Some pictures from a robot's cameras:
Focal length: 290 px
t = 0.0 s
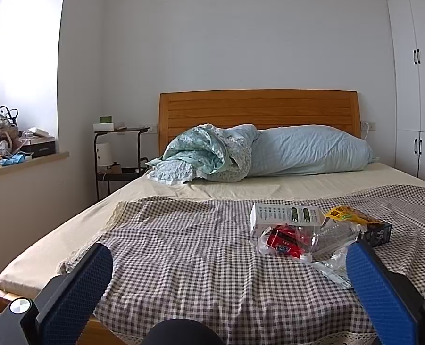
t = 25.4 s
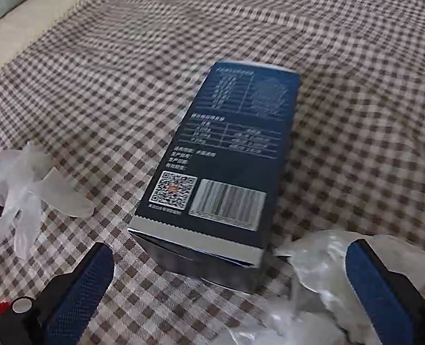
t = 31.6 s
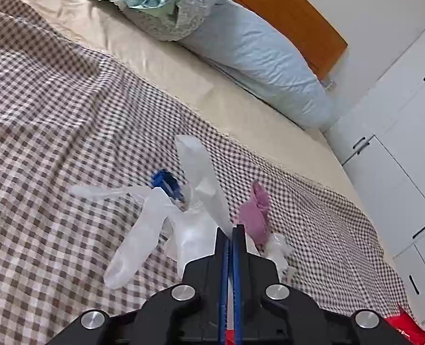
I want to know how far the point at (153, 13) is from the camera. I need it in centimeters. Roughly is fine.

80

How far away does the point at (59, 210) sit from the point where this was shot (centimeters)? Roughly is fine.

26

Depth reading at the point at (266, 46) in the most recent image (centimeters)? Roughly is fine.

117

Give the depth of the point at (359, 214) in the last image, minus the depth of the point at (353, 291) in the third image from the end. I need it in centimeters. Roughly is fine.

38

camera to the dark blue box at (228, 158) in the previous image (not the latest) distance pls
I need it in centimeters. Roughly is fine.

14

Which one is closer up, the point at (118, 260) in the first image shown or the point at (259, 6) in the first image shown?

point at (118, 260) in the first image shown

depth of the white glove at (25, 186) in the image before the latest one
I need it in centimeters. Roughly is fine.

19

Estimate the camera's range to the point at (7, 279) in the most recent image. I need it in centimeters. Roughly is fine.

18

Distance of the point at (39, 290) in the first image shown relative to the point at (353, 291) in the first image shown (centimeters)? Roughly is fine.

70

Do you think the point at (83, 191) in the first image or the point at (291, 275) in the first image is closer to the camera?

point at (291, 275) in the first image

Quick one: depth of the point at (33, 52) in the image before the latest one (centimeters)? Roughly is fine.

38

